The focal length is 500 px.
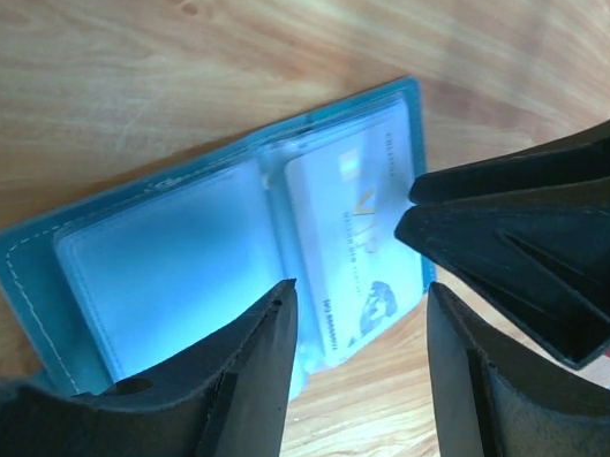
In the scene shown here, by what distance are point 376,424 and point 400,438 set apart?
0.030 m

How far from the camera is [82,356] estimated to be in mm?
144

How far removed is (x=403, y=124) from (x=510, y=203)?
0.193 ft

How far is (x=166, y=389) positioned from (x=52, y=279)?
0.077 metres

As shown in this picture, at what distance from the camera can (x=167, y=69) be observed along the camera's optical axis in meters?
0.143

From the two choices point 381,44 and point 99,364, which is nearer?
point 99,364

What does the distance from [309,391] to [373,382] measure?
0.139ft

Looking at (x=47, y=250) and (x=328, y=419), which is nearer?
(x=47, y=250)

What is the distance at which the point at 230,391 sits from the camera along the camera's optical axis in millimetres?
75

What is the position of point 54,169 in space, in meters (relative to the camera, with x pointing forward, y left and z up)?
(0.133, 0.062, 0.015)

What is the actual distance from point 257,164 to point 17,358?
0.083 meters

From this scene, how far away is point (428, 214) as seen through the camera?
0.559 ft

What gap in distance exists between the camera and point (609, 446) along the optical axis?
0.041m

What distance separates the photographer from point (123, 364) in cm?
14.4

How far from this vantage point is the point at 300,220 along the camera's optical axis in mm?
172

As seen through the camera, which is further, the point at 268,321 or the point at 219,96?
the point at 219,96

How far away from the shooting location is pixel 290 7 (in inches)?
6.31

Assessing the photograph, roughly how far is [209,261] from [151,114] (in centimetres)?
4.5

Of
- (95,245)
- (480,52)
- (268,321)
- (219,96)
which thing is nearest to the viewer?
(268,321)

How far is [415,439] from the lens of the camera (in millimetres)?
288

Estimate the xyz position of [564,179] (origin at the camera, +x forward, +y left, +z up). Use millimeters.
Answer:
(169, -93, 18)

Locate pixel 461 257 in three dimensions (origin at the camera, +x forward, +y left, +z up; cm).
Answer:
(17.3, -5.6, -1.0)

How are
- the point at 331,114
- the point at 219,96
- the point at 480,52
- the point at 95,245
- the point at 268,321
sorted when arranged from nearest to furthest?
the point at 268,321
the point at 95,245
the point at 219,96
the point at 331,114
the point at 480,52
